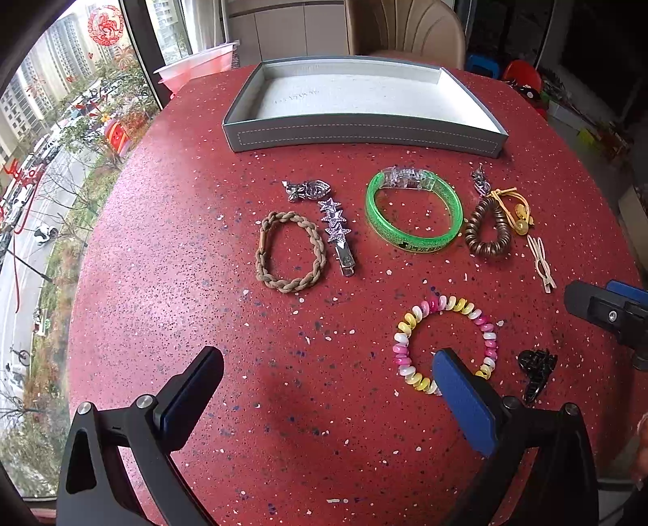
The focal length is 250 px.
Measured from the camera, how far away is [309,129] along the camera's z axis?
0.198 metres

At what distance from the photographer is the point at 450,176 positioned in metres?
0.200

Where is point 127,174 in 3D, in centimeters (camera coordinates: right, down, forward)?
(-25.4, -13.1, 22.2)

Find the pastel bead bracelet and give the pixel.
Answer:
[409,324]

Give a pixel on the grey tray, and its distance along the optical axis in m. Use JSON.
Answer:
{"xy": [365, 134], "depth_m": 0.204}

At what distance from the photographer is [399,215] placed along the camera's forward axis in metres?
0.181

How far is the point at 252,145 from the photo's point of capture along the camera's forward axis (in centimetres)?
21.1

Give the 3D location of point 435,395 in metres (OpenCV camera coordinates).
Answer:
(0.066, 0.072, 0.129)

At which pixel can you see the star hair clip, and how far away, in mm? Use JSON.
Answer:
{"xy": [336, 231], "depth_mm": 166}

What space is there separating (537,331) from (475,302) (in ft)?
0.218

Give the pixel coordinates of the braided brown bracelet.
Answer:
(290, 251)

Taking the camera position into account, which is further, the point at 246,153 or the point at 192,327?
the point at 246,153

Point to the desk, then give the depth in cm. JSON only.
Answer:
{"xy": [170, 251], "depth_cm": 17.3}

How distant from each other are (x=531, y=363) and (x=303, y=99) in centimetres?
35.4

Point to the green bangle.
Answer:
(413, 211)

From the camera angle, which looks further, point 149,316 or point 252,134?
point 252,134

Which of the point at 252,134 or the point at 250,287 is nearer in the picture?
the point at 250,287

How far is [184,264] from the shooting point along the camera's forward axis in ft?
0.551

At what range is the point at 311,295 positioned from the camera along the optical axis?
15.7 centimetres

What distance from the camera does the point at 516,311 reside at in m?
0.147

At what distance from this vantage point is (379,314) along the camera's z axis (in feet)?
0.495

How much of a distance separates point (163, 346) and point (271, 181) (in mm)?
157

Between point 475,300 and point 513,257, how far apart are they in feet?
0.205
